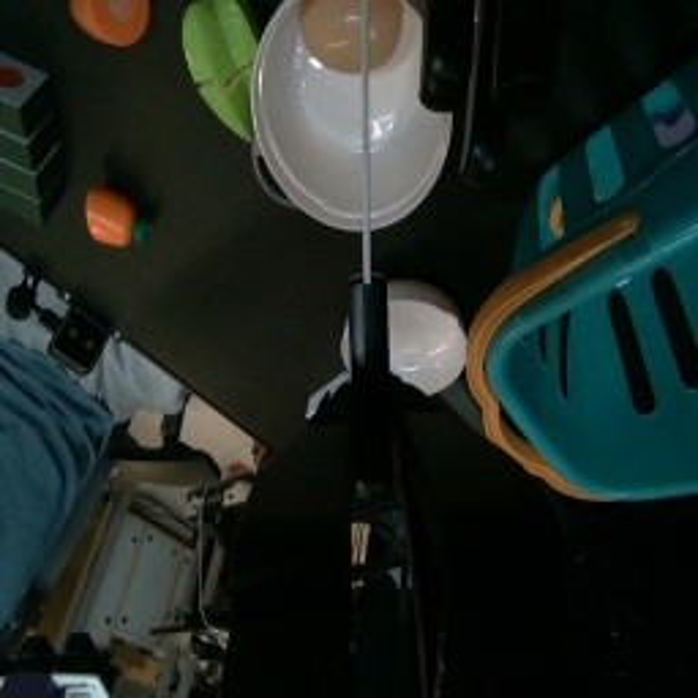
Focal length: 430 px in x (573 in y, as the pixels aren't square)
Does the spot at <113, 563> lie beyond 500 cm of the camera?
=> no
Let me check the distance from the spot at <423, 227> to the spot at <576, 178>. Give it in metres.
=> 0.119 m
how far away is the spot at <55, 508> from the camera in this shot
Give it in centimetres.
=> 78.8 cm
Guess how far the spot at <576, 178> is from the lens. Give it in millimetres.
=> 257 mm
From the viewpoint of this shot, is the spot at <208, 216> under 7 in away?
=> no
